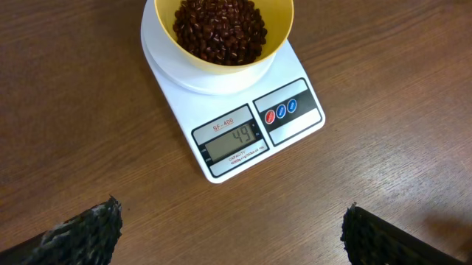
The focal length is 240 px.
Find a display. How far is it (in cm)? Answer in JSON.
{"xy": [226, 143], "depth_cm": 25.1}
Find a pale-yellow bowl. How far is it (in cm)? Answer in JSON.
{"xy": [277, 29], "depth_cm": 22.9}
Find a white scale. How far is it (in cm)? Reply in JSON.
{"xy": [248, 111], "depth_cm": 25.7}
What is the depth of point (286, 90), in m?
0.267
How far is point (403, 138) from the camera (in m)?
0.307
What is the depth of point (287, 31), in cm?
20.8
